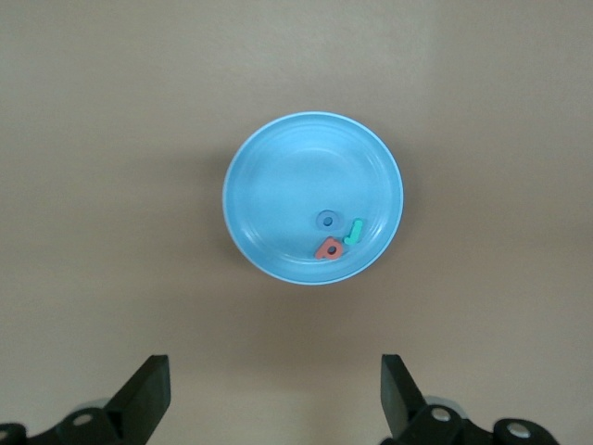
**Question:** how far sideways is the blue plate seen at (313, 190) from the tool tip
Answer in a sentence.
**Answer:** The horizontal offset in the image from the tool tip to the blue plate seen at (313, 190) is 0.026 meters right.

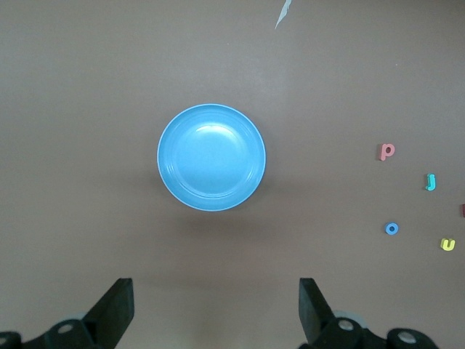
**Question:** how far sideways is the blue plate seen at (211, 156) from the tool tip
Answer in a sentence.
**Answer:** The horizontal offset in the image from the tool tip to the blue plate seen at (211, 156) is 0.035 meters left.

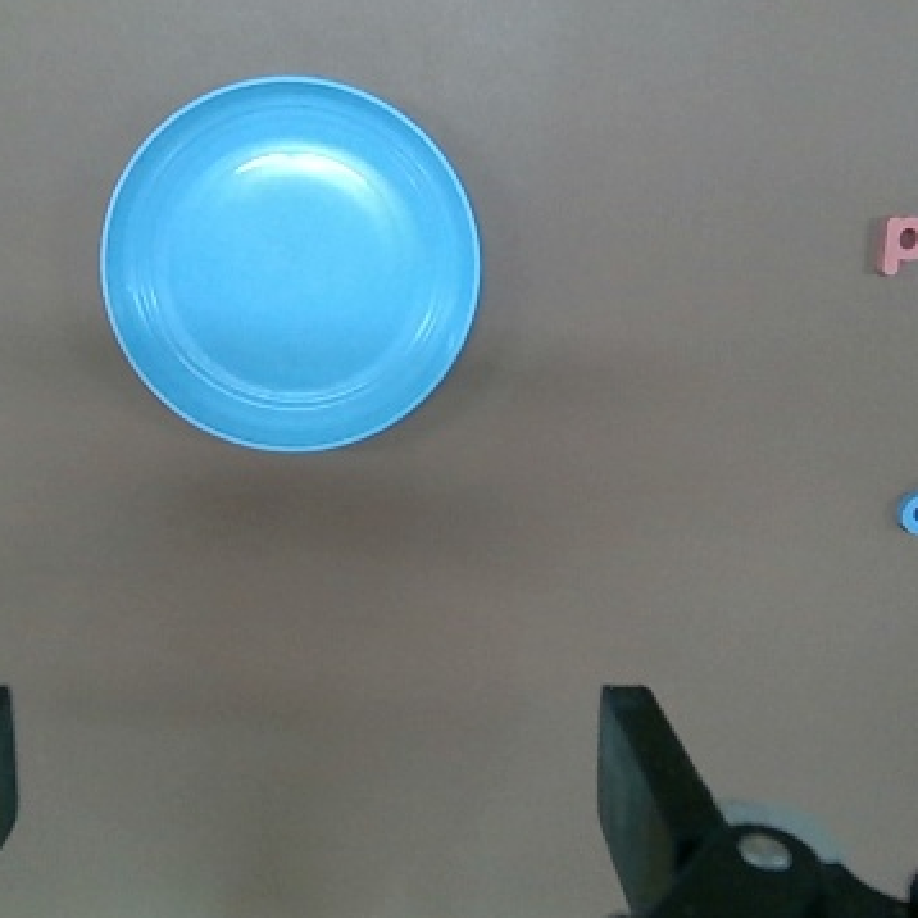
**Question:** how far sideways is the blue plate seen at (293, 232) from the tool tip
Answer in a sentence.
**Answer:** The horizontal offset in the image from the tool tip to the blue plate seen at (293, 232) is 0.033 meters left.

